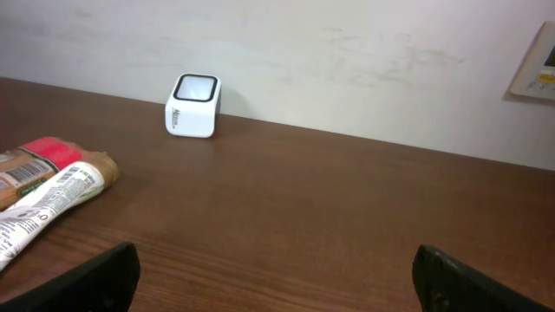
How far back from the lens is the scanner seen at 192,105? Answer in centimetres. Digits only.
51.2
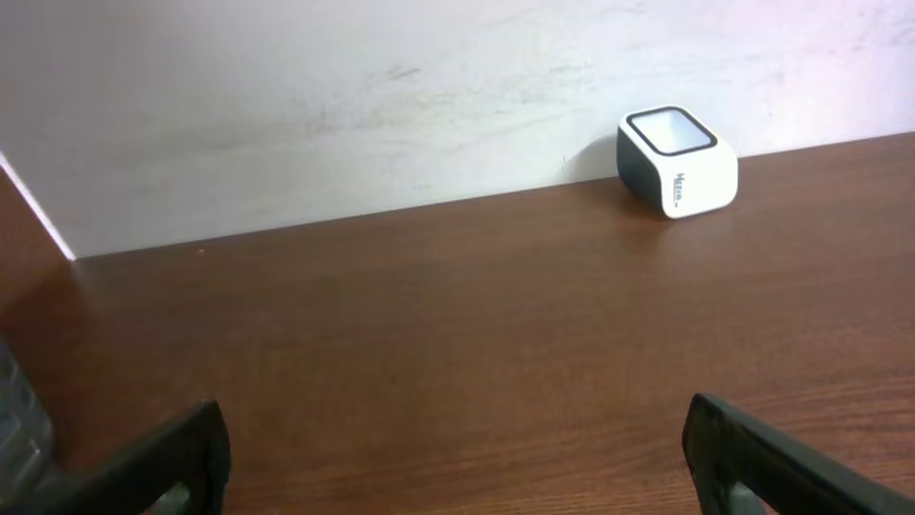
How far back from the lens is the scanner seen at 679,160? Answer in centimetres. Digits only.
47.8
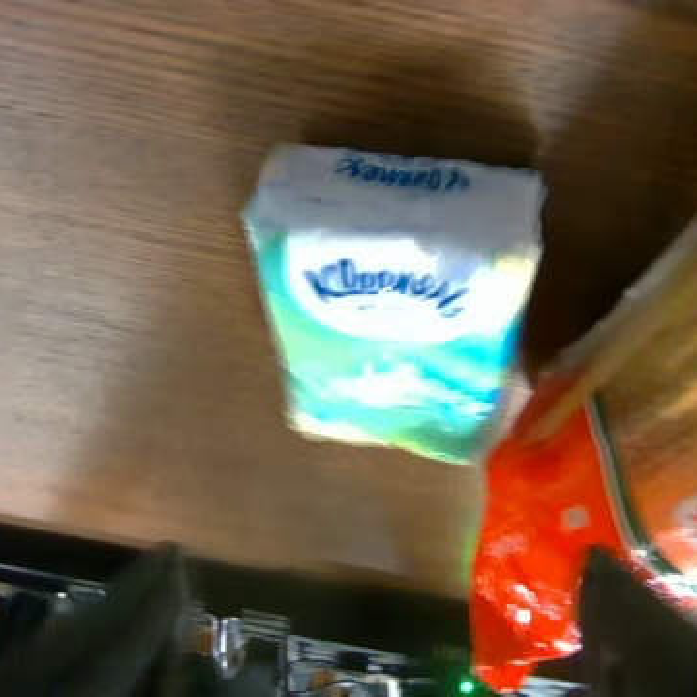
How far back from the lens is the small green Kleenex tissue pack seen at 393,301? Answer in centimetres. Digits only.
11.7
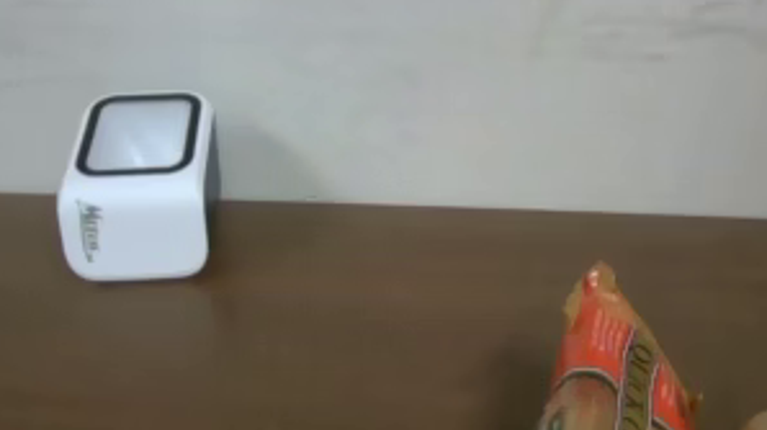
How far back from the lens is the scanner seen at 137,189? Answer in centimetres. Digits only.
51.2
